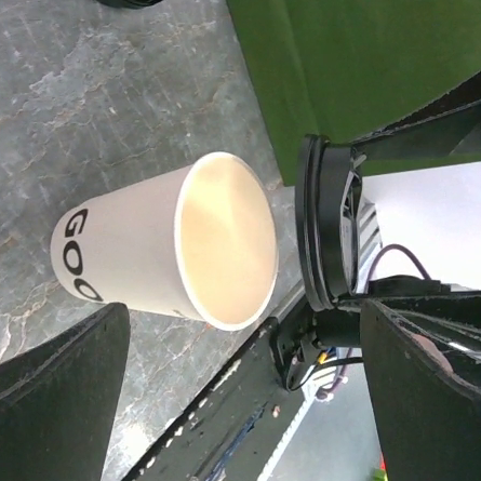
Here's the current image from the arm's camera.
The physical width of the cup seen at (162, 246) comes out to 7 centimetres.
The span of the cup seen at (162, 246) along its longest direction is 12 centimetres.
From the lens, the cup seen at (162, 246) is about 21 centimetres away.
